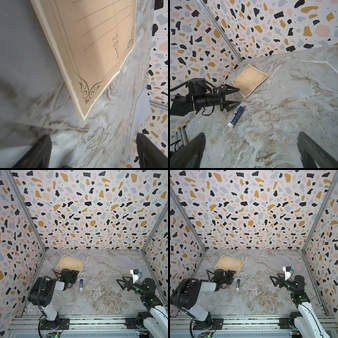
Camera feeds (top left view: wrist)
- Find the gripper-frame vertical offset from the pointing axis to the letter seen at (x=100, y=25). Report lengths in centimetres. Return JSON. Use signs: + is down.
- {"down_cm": -8.1}
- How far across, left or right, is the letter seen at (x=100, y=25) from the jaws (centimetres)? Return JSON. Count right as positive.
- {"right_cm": 0.9}
